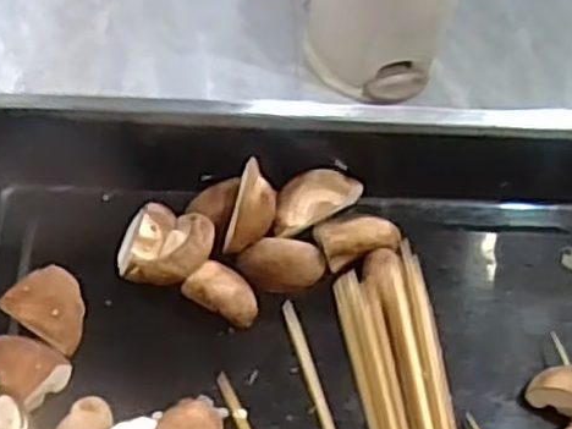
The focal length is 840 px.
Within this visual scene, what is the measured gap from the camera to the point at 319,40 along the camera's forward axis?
1.503 m

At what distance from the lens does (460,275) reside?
556 mm

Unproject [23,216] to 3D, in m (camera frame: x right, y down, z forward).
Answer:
(-0.169, 0.001, 0.532)

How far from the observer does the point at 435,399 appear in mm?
302

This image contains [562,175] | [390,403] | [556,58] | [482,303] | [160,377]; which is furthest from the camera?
[556,58]

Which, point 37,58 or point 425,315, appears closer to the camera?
point 425,315

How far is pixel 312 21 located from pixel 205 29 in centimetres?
23.6

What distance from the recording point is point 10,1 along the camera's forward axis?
1.604m

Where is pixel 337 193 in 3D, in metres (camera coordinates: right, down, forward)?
(0.033, -0.013, 0.531)

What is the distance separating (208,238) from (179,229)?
0.026 metres

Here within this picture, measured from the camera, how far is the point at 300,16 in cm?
161.8

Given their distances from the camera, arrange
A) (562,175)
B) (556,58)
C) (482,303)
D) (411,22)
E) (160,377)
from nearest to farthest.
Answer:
(160,377), (482,303), (562,175), (411,22), (556,58)

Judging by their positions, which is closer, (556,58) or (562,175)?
(562,175)

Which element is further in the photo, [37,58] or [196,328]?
[37,58]

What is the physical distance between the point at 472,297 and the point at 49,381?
0.272 m

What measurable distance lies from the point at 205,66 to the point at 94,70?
0.204 m

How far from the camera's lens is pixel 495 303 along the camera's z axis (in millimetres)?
549

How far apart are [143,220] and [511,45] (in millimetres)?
1305

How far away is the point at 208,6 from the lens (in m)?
1.633

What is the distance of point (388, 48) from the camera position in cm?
142.9

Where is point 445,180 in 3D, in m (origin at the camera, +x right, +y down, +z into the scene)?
(0.115, -0.025, 0.610)

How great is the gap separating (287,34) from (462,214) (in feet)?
3.499

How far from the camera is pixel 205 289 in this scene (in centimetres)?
48.6
